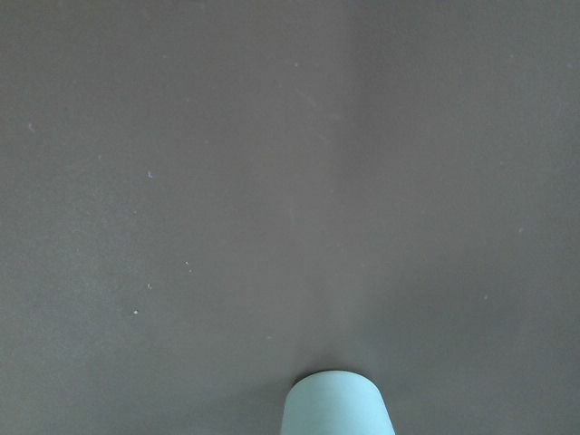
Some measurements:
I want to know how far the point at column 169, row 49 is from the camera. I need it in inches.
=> About 5.9 inches.
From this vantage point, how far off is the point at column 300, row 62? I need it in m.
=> About 0.152 meters.
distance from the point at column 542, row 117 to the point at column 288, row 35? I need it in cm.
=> About 10.3 centimeters.
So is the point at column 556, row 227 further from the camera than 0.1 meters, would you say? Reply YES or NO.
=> YES.
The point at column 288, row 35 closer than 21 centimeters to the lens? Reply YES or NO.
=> YES.
